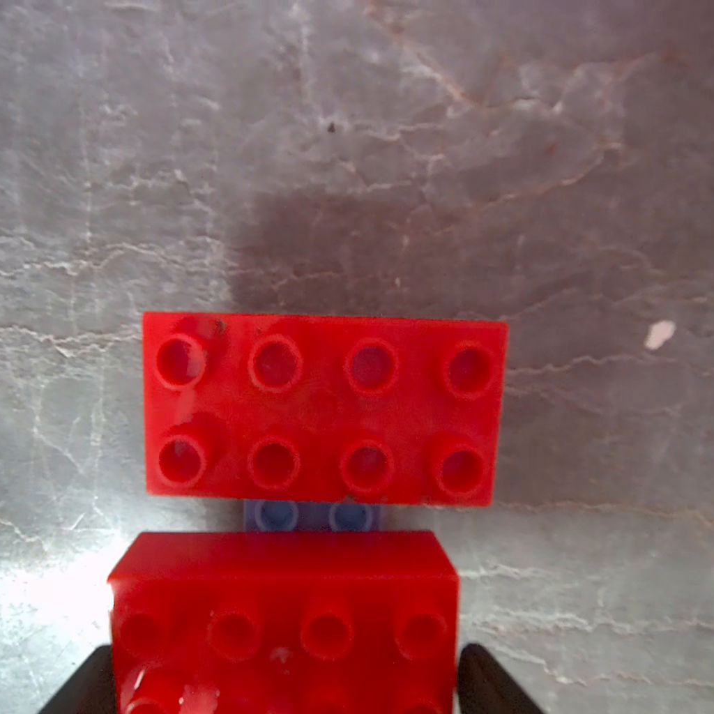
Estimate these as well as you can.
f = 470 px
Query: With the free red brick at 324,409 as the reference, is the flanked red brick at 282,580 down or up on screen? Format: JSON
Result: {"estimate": "down"}
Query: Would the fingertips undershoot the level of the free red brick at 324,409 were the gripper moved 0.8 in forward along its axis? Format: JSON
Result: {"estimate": false}
